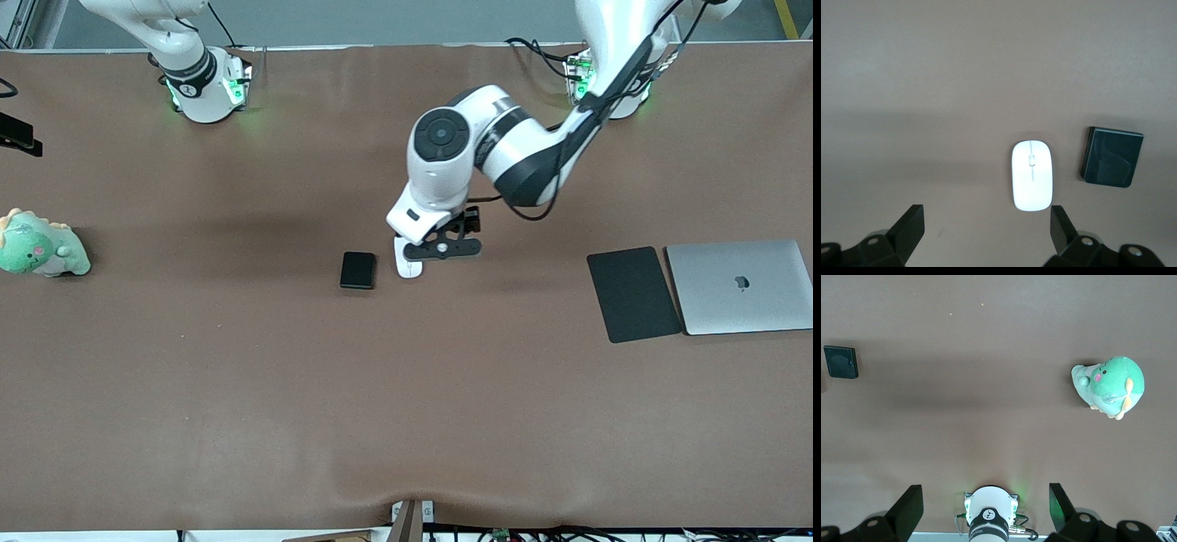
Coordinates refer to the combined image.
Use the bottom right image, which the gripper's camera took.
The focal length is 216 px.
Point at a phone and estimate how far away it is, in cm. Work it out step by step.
Position in the image: (841, 362)
Edge pixels: (839, 346), (842, 378)
Size in pixels = sqrt((842 - 839)^2 + (378 - 346)^2) = 32 px
True size ≈ 8.6 cm
Distance from the camera = focal length * true size / size in pixels = 216 * 8.6 / 32 = 58.0 cm
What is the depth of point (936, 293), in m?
0.523
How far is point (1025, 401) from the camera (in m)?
0.625
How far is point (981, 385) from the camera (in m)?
0.609
